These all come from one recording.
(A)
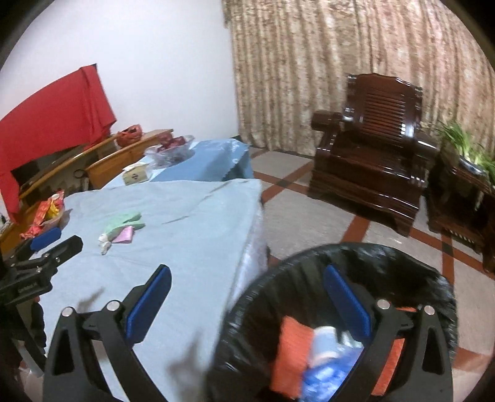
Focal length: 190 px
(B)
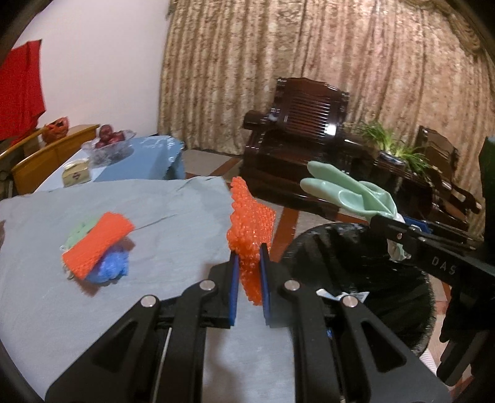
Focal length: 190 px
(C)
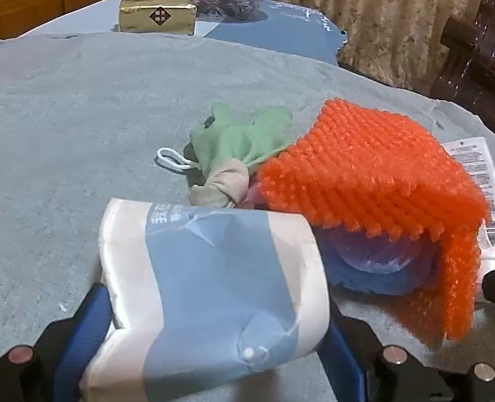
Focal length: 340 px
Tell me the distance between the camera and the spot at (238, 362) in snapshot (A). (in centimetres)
16.1 cm
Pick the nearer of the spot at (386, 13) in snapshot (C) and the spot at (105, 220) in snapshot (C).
the spot at (105, 220) in snapshot (C)
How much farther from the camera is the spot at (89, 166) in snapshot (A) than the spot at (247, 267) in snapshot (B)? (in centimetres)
91.8 cm
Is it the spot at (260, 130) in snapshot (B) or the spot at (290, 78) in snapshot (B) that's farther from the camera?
the spot at (290, 78) in snapshot (B)
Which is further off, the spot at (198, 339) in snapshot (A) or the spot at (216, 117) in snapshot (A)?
the spot at (216, 117) in snapshot (A)
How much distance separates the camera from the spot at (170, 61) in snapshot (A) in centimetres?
146.1 cm
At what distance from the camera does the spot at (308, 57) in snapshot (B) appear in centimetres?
141.1 cm
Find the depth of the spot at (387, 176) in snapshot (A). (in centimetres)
87.8 cm
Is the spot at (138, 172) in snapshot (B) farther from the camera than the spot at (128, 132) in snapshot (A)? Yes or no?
no
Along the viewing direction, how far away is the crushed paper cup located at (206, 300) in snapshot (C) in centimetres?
9.7 cm
